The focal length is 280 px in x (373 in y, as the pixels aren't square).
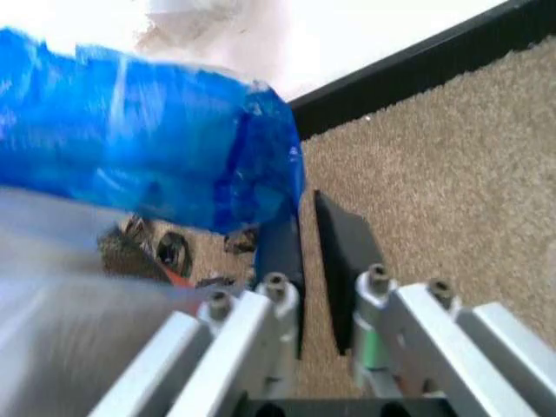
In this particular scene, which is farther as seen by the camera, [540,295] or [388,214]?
[388,214]

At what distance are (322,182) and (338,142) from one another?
45mm

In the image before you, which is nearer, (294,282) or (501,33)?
(294,282)

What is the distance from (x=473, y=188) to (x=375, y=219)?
9.3 cm

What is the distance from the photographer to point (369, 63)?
12.35 inches

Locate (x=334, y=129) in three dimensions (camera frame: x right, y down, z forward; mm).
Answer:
(75, -77, 361)

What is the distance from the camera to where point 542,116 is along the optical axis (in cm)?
26.8

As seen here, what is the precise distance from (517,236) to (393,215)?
0.331ft

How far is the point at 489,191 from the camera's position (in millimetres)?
262

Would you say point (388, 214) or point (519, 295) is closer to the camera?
point (519, 295)

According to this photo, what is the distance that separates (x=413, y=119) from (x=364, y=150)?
60mm

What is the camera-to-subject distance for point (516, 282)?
0.23m

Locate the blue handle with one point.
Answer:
(130,129)

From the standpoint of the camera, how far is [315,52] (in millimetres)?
304

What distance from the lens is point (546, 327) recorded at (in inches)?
8.32

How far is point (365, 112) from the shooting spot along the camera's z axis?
34.6 centimetres

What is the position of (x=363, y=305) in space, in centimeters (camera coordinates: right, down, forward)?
(2.7, 2.2, 8.7)

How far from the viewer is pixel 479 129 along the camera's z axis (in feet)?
0.94
